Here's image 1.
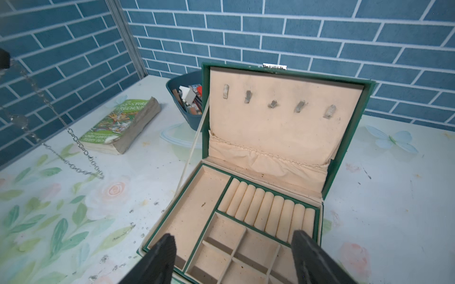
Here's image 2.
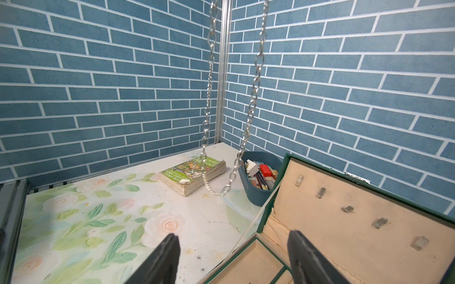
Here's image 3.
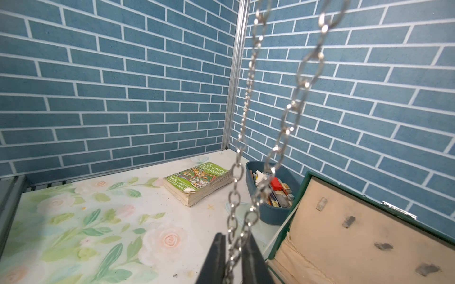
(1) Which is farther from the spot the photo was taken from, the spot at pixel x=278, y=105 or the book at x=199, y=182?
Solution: It would be the spot at pixel x=278, y=105.
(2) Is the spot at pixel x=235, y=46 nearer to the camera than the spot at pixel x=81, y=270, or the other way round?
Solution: The spot at pixel x=81, y=270 is closer.
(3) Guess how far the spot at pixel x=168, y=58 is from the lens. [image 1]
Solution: 67.9 centimetres, roughly.
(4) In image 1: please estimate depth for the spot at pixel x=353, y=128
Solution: The spot at pixel x=353, y=128 sits about 21.9 centimetres away.
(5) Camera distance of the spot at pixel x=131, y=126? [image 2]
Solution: The camera is 62.3 centimetres from the spot at pixel x=131, y=126.
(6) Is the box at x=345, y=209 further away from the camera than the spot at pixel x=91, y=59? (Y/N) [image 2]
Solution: N
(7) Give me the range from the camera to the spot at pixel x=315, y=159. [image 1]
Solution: The camera is 26.1 centimetres from the spot at pixel x=315, y=159.
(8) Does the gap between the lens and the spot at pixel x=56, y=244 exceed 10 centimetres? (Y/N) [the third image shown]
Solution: Y
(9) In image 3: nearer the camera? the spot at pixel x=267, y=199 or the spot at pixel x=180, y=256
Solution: Going with the spot at pixel x=180, y=256.
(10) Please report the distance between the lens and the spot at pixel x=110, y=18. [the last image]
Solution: About 45.3 centimetres.
